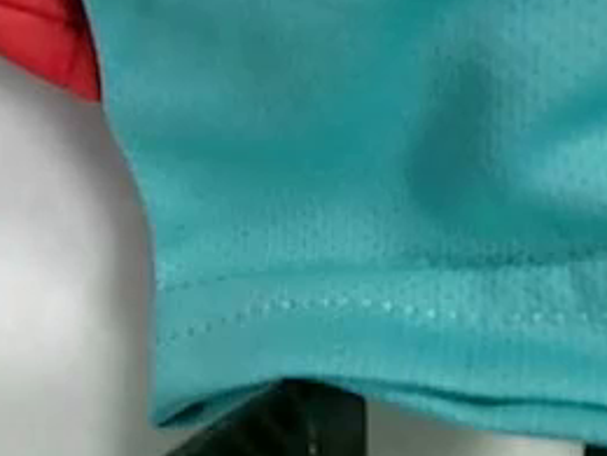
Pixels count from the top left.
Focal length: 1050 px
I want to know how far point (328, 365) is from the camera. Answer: about 11.7 cm
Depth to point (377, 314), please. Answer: about 11.7 cm
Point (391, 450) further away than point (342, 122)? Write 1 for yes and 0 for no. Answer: 1
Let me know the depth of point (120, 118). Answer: about 13.4 cm
